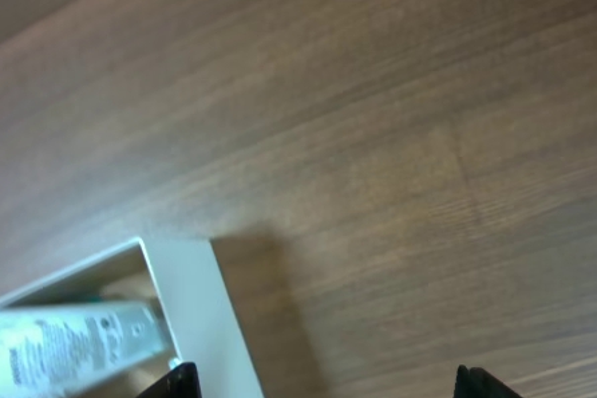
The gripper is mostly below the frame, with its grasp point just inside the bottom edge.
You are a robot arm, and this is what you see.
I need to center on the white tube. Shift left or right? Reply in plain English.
Left, no doubt.
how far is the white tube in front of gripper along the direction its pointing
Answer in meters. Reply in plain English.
0.107 meters from the fingertips.
